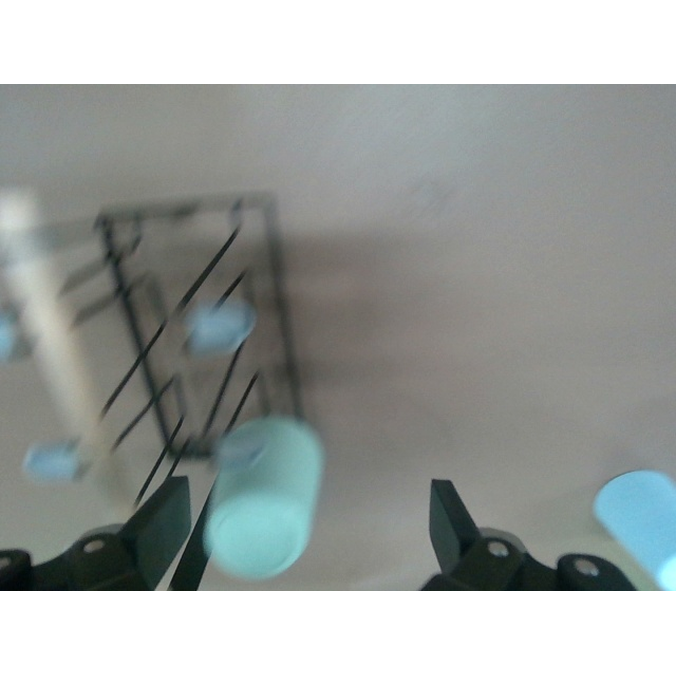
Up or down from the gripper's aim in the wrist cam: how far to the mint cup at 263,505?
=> 38 mm down
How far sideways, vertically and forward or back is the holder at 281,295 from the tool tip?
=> 35 mm to the left, 75 mm up and 178 mm forward
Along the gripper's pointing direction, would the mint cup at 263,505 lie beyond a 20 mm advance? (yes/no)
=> yes
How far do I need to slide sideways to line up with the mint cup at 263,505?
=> 31 mm to the left
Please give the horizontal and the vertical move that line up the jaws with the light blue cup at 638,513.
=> 281 mm to the right and 120 mm down
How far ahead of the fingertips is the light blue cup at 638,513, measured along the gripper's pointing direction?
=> ~186 mm
